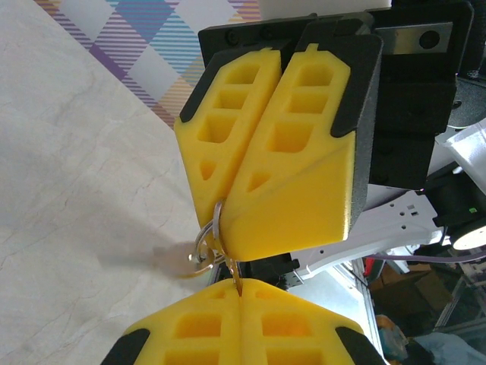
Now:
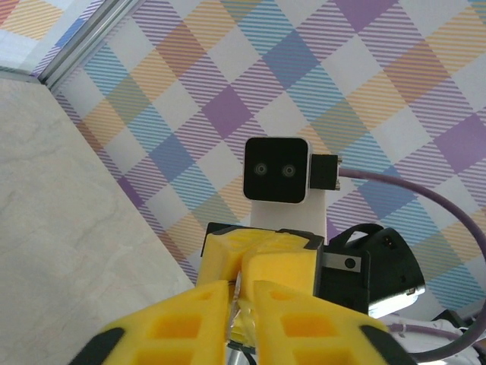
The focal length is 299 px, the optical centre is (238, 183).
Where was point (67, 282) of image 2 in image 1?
[57, 160]
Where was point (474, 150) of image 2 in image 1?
out of view
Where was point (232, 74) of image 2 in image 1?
out of view
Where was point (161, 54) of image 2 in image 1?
out of view
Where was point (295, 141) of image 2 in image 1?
moved
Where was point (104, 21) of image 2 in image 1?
out of view
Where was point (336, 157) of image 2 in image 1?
moved
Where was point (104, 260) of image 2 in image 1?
[93, 135]
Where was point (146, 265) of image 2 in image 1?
[143, 138]
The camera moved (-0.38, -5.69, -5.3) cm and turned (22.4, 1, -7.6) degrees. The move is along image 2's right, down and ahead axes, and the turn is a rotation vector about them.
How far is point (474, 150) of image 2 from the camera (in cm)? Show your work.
Match in image 1: out of view, so can't triangulate
Depth by eye ≈ 59.6 cm
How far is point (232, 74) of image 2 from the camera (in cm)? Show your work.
Match in image 1: out of view, so can't triangulate
Depth by eye ≈ 66.5 cm
